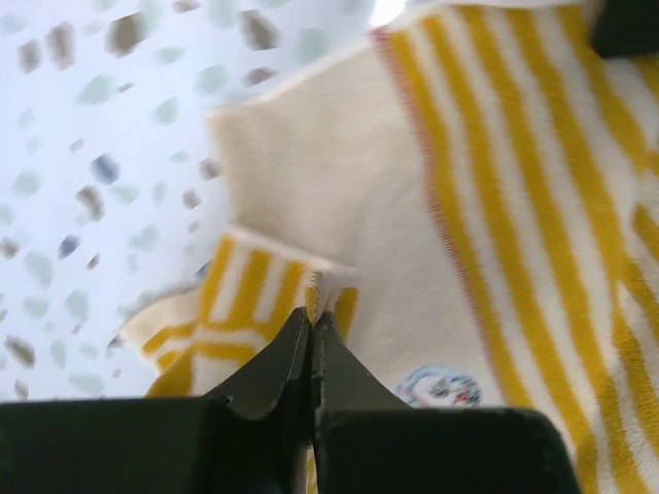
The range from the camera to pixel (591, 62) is 157 mm.
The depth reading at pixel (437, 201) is 175 mm.
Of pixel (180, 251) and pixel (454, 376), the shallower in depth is pixel (454, 376).
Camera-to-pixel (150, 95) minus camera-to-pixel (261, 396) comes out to 136 mm.
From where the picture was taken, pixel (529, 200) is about 164 mm away.
